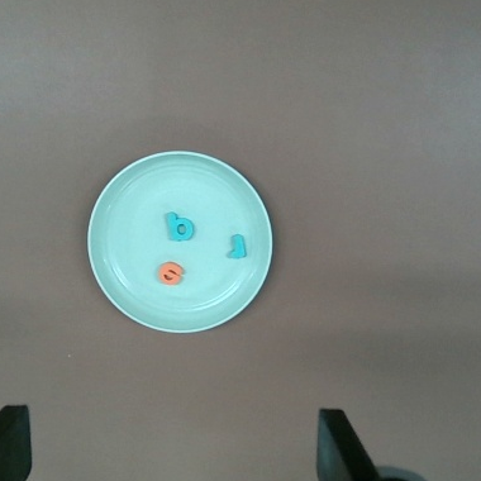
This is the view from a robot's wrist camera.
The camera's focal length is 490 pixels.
Operator: Suppose you drive the end effector forward by 50 cm. Would you still come up short of the blue plate at <180, 208>? (yes/no)
Robot: No
Operator: Along the hand's up/down axis, how far is the blue plate at <180, 208> from the gripper's pointing line?
Robot: Up: 5.2 cm
